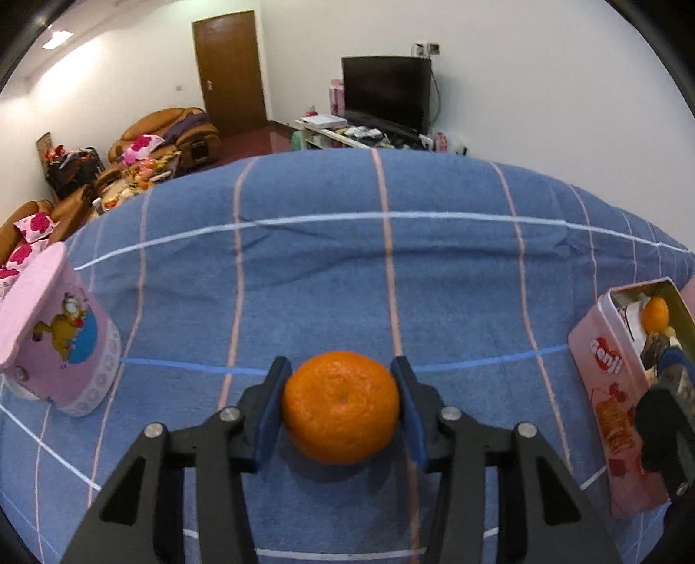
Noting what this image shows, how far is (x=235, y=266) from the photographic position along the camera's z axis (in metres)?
0.157

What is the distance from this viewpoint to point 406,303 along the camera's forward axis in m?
0.148

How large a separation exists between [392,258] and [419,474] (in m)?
0.115

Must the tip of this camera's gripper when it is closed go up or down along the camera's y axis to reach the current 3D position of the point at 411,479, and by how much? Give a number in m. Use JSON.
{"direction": "down", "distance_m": 0.046}

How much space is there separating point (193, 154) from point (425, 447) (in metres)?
3.174

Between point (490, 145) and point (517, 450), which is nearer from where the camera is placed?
point (517, 450)

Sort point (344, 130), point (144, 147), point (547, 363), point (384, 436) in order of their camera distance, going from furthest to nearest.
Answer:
point (144, 147)
point (344, 130)
point (547, 363)
point (384, 436)

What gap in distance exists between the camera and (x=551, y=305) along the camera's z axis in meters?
0.142

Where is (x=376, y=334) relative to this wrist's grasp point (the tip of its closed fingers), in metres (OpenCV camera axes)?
(0.020, -0.014, 0.011)

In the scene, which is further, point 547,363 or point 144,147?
point 144,147

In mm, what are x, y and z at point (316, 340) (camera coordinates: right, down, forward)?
(-12, 24, 140)

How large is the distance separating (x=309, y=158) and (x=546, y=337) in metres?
0.198

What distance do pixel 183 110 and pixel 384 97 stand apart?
9.217 feet

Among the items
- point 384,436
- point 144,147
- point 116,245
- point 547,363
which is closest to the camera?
point 384,436

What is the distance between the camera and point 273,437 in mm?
80

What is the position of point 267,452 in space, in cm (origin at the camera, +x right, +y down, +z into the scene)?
(-2.3, 4.9, 7.2)

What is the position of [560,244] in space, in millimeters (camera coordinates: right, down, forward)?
(159, -38, 141)

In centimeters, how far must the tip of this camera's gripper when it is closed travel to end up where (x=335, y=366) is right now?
3.6

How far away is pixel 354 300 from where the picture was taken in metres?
0.150

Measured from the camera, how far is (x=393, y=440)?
10.7cm

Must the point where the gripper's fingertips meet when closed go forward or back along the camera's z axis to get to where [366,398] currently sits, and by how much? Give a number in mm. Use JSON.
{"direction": "back", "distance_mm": 44}

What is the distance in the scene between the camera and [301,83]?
7.233 feet

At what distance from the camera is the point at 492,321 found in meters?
0.141

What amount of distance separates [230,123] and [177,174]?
248.7cm

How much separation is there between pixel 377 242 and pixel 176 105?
163.18 inches

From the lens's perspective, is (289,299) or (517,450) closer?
(517,450)

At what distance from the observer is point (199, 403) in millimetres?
118
